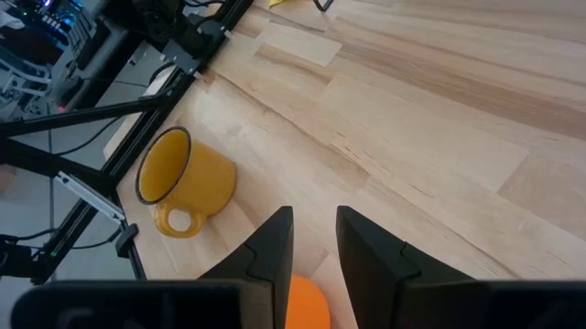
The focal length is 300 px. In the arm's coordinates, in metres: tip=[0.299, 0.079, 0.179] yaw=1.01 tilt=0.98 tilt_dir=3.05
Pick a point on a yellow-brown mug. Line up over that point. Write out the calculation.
Yellow-brown mug: at (187, 174)
Where the gripper would land: (432, 277)
Gap right in the image ≈ -0.235 m
Gap up in the image ≈ 0.125 m
Image right, in the arm's axes = (cos(yaw), sin(yaw)) = (cos(1.01), sin(1.01)) = (0.532, 0.847)
Image up, in the arm's axes = (-sin(yaw), cos(yaw)) = (-0.847, 0.532)
Move = gap right · image right + gap up · image up = -0.235 · (0.532, 0.847) + 0.125 · (-0.847, 0.532) = (-0.231, -0.133) m
Goal = tip + move = (0.299, 0.079) + (-0.231, -0.133) = (0.068, -0.054) m
Length of the move = √((-0.231)² + (-0.133)²) = 0.267 m
Lined up already (within 0.02 m)? 0.267 ≥ 0.02, so no
